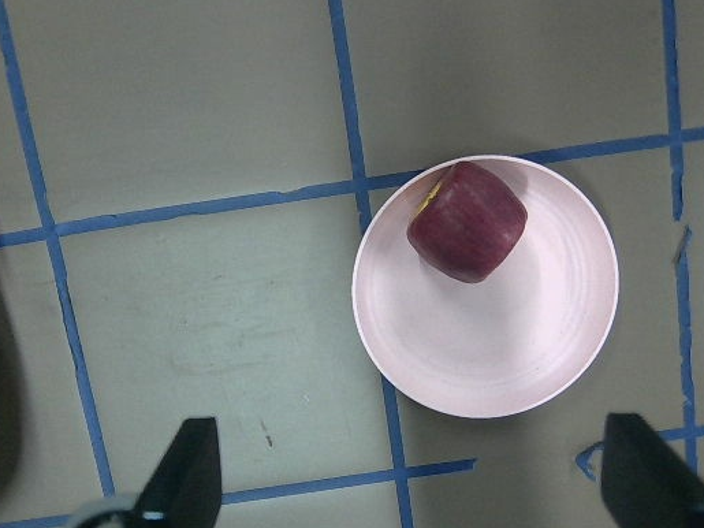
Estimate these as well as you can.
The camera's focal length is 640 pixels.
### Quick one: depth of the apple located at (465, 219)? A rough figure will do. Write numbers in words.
Four hundred eight millimetres.

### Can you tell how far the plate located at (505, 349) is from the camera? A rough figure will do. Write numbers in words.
Four hundred ninety-four millimetres.

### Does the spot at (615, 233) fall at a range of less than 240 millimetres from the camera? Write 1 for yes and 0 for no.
0

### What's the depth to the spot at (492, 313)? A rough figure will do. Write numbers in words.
Four hundred ninety-one millimetres.

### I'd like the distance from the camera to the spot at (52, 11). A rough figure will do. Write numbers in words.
Four hundred sixty millimetres.

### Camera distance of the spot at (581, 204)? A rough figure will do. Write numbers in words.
Four hundred fifty-five millimetres.

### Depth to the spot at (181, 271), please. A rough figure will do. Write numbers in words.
Four hundred ninety millimetres.

